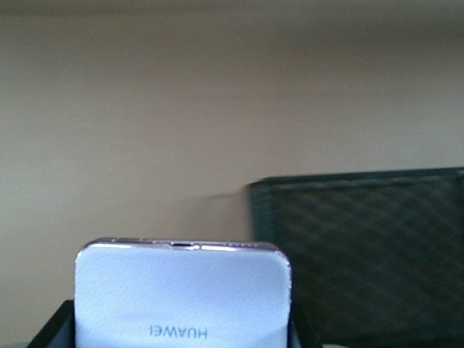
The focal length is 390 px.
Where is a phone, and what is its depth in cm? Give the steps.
Location: (182, 321)
Edge pixels: (76, 326), (287, 326)
Apparent size = 287 - 76 = 211 px
True size ≈ 7.4 cm
Distance from the camera = focal length * true size / apparent size = 390 * 7.4 / 211 = 13.7 cm
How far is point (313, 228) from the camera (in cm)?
39.8
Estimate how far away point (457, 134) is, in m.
0.428
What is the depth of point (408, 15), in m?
0.437
